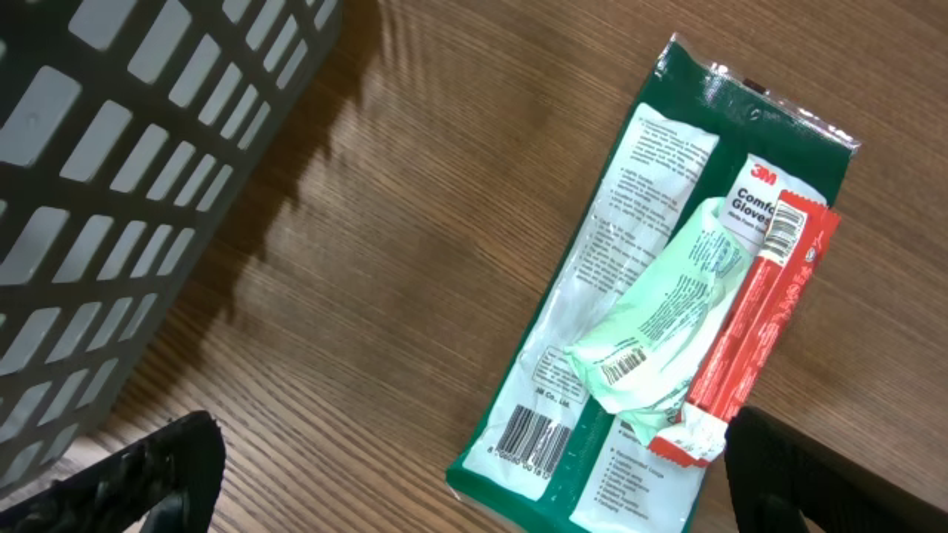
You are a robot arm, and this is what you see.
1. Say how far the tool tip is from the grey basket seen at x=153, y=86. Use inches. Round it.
I'd put it at 7 in.
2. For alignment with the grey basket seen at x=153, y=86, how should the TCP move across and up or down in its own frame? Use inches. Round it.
Go 4 in to the left and 2 in up.
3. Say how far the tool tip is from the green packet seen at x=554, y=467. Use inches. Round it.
I'd put it at 8 in.
